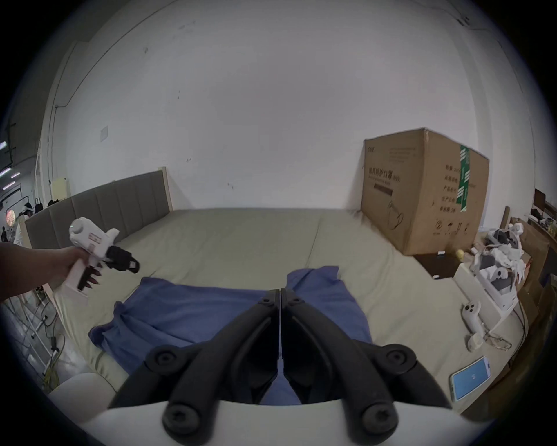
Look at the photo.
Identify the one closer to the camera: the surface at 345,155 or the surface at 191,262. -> the surface at 191,262
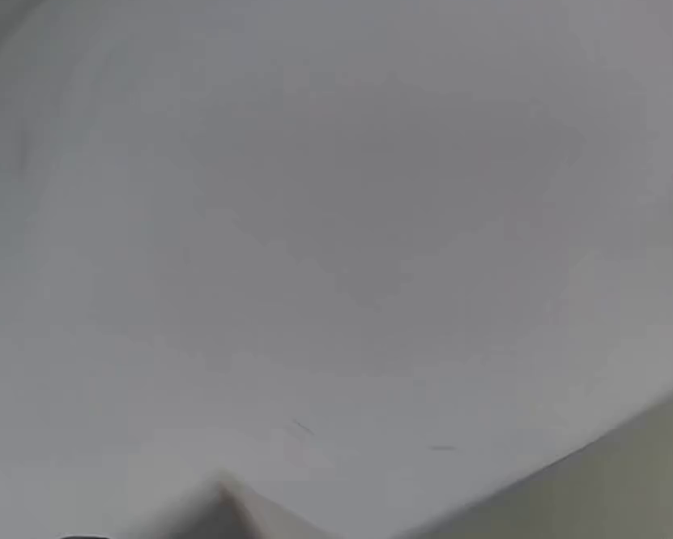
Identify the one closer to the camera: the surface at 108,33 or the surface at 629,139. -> the surface at 629,139
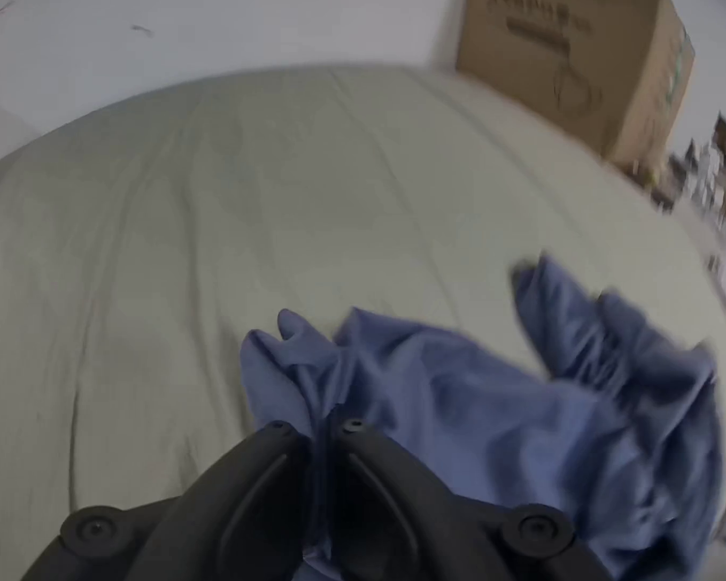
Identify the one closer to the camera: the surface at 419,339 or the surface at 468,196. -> the surface at 419,339
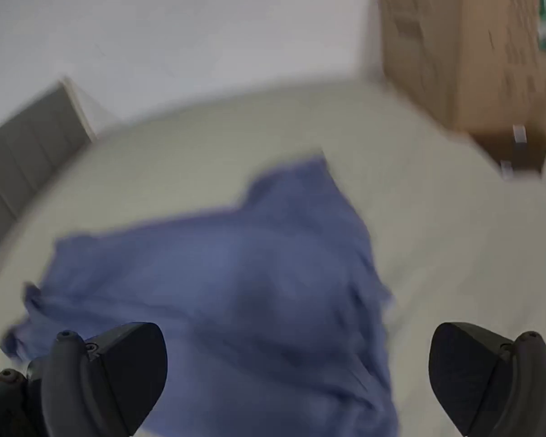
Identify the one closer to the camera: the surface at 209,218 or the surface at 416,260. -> the surface at 416,260
